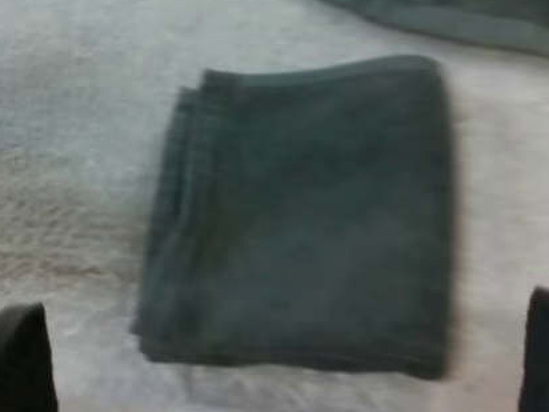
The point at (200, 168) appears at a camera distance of 417 mm.
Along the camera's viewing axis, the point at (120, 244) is 415 mm out.
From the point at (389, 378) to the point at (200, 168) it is 141 mm.
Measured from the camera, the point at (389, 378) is 361 mm away.
